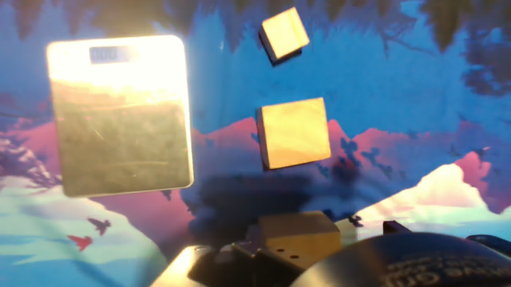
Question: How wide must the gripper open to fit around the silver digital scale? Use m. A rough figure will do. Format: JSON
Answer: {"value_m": 0.10}

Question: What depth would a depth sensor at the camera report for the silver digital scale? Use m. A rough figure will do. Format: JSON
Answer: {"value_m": 0.29}

